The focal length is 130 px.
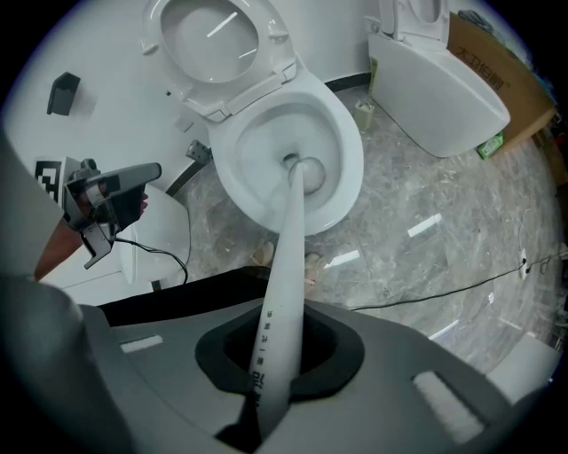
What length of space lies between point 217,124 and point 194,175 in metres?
0.832

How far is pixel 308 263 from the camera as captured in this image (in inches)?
21.95

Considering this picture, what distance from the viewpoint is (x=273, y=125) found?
418mm

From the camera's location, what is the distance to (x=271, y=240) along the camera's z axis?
694 mm

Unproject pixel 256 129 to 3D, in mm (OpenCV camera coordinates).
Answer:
(-94, -356, 406)

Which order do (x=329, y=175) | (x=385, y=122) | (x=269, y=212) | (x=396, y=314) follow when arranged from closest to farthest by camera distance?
(x=269, y=212) → (x=329, y=175) → (x=396, y=314) → (x=385, y=122)

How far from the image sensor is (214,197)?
34.35 inches

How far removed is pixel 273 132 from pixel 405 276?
81.8 centimetres

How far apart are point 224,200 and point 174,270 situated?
624 millimetres

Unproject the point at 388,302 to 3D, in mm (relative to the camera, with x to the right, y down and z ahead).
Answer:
(483, 334, 478)

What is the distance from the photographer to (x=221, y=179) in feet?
1.025

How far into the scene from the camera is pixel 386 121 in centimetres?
52.9

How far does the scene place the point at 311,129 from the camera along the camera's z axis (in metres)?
0.386

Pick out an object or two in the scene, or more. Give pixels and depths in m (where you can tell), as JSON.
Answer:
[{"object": "toilet bowl", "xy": [352, 152], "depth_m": 0.215}, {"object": "seat", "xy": [209, 38]}]

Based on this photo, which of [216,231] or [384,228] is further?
[216,231]

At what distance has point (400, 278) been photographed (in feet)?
1.545

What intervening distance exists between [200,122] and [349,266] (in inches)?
45.05

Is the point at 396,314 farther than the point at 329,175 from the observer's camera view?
Yes
